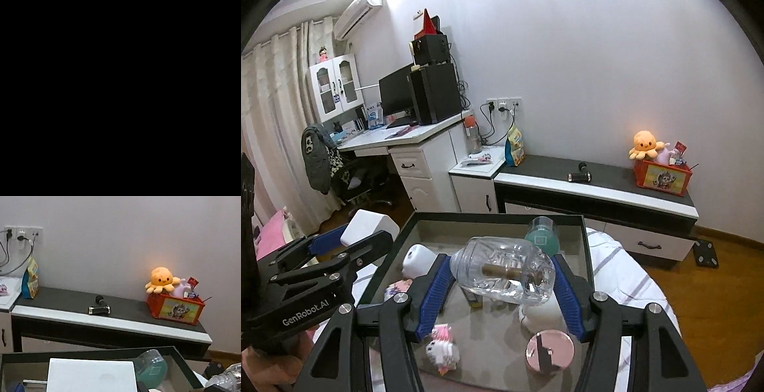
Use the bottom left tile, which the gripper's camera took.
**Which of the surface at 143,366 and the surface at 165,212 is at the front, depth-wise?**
surface at 143,366

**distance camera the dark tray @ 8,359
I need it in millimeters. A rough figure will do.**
231

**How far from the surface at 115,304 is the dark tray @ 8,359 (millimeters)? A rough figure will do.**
1027

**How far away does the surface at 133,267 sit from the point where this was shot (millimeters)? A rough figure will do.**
1320

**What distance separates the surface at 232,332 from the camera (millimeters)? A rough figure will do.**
1655

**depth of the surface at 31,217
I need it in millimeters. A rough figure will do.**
1099

